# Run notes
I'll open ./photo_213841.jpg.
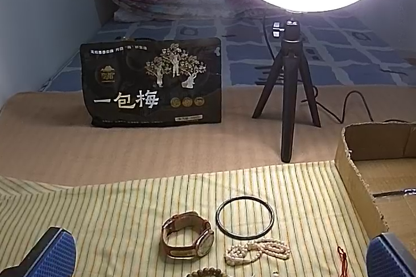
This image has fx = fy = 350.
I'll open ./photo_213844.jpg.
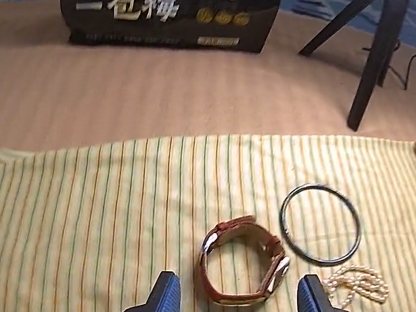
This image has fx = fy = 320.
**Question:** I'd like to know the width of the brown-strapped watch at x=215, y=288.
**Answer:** ~2.4in

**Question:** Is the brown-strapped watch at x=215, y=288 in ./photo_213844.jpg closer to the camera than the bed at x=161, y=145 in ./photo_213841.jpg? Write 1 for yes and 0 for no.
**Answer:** 1

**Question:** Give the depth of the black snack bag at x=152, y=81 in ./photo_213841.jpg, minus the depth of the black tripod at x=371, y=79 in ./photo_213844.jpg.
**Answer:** 10.5in

